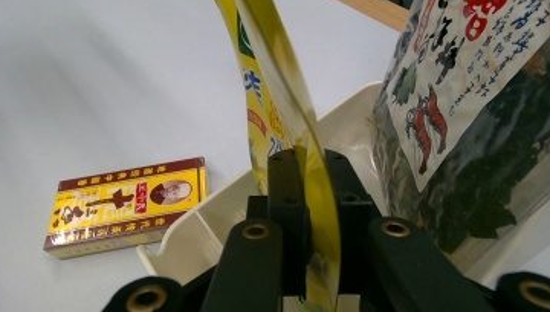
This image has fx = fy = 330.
| point (x=500, y=188) z distance from camera | 120 mm |
| point (x=387, y=54) ↔ point (x=63, y=75) distance | 374 mm |
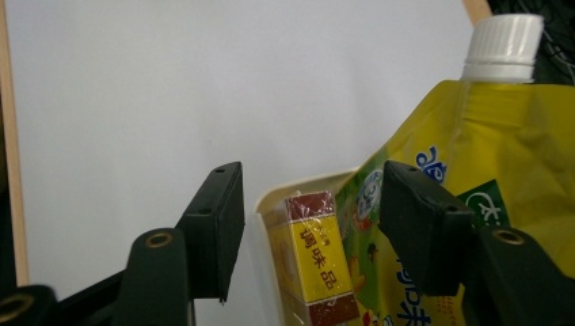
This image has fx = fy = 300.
| point (x=453, y=184) z distance from camera | 117 mm |
| point (x=149, y=99) ↔ point (x=509, y=83) distance | 254 mm |
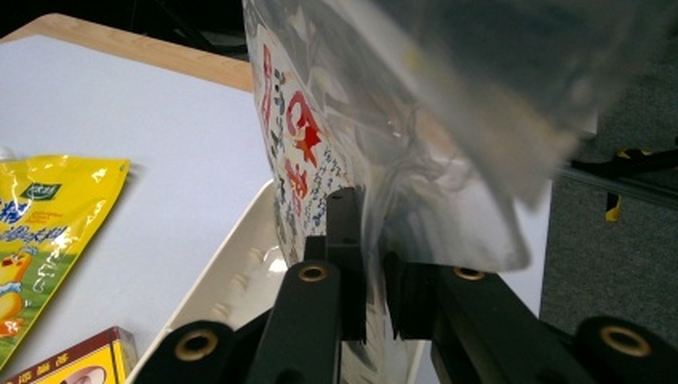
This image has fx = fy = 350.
| point (x=101, y=200) z distance from camera | 323 mm |
| point (x=125, y=295) ↔ point (x=650, y=148) distance | 1617 mm |
